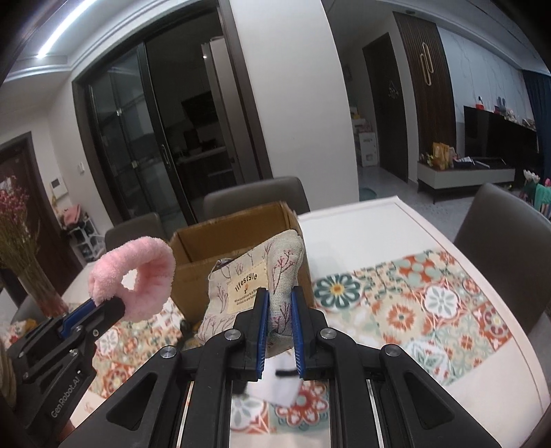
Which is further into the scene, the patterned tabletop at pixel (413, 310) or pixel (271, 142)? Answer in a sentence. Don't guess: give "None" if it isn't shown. Of the patterned tabletop at pixel (413, 310) and pixel (271, 142), the one with the larger depth is pixel (271, 142).
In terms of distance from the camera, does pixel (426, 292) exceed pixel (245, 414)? yes
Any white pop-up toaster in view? no
